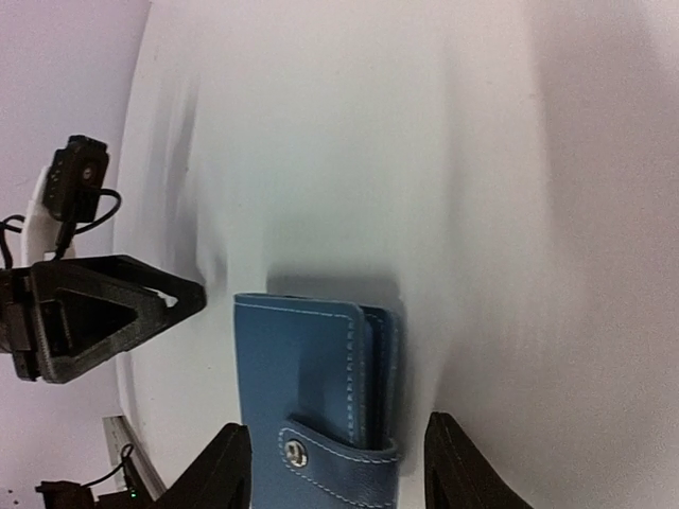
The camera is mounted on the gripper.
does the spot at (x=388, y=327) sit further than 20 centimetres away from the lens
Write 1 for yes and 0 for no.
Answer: 0
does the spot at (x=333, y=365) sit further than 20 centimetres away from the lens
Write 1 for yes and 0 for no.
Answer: 0
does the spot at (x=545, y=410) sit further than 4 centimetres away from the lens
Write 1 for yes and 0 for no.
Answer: 1
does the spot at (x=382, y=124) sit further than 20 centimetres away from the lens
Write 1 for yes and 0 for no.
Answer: 0
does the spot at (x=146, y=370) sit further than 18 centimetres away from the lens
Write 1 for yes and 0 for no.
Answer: 1
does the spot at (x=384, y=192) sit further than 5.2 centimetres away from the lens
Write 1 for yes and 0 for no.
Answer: 1
